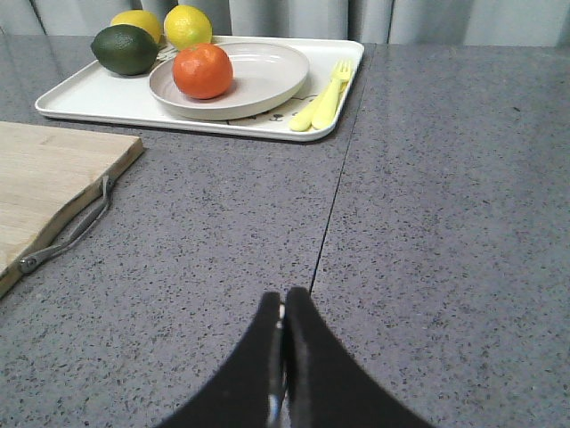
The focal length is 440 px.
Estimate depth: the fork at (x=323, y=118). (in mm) 473mm.
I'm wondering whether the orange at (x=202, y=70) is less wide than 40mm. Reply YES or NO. NO.
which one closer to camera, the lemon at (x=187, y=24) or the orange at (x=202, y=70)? The orange.
